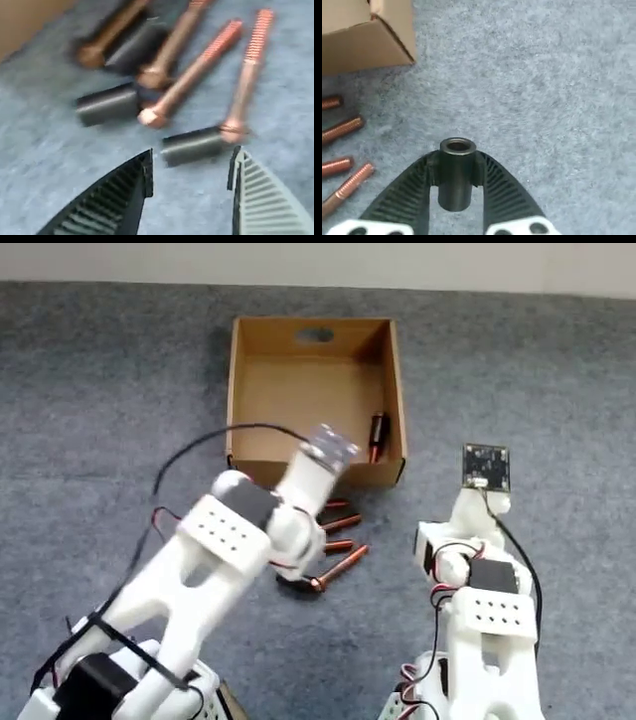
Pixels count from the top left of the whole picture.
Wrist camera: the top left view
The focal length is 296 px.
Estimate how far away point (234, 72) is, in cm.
17.6
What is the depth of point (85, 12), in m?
0.172
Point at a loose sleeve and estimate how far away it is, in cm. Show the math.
Position in the image: (187, 145)
Edge pixels: (161, 153), (223, 139)
Apparent size = √((223 − 161)² + (153 − 139)²) = 64 px
True size ≈ 3.6 cm
Distance = focal length × true size / apparent size = 296 × 3.6 / 64 = 16.7 cm
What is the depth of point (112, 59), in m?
0.163
